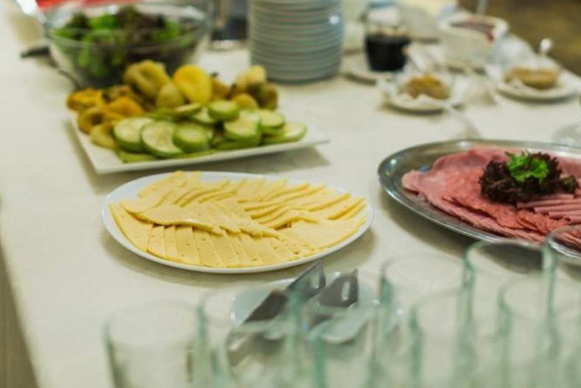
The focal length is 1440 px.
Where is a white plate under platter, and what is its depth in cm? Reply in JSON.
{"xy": [213, 176], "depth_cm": 172.5}
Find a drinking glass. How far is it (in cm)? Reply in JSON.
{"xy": [401, 300], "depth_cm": 123.0}
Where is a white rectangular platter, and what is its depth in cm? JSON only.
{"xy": [116, 164], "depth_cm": 176.2}
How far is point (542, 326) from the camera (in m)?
1.19
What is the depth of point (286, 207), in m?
1.62
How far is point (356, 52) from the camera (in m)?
2.42
